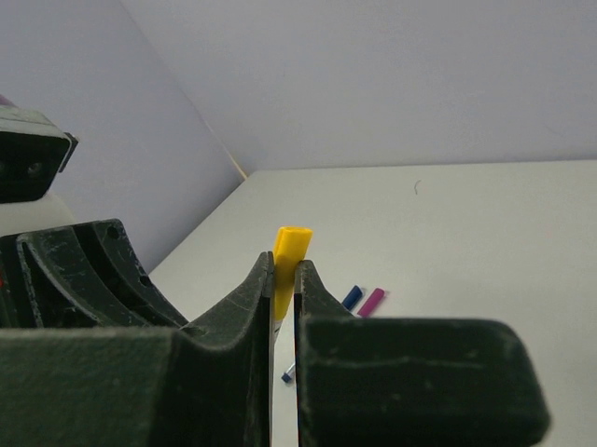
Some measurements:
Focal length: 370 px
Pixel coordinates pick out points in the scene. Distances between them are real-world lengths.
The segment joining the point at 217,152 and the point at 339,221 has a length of 19 in.
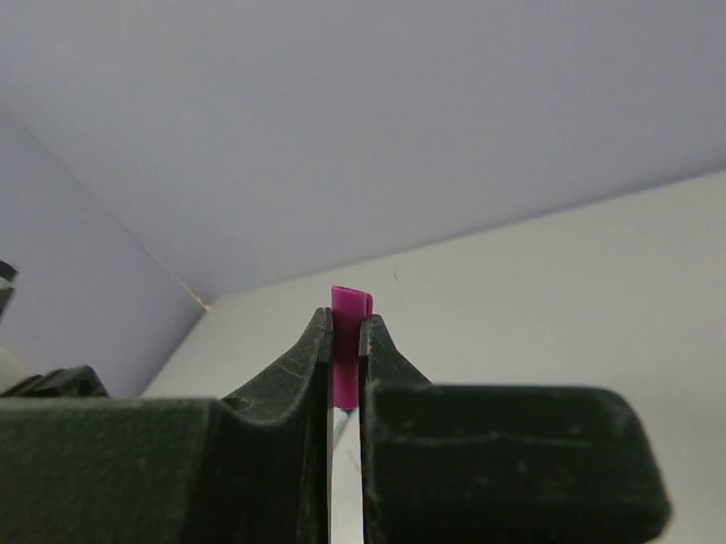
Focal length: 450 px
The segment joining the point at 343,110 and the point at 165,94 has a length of 11 in.
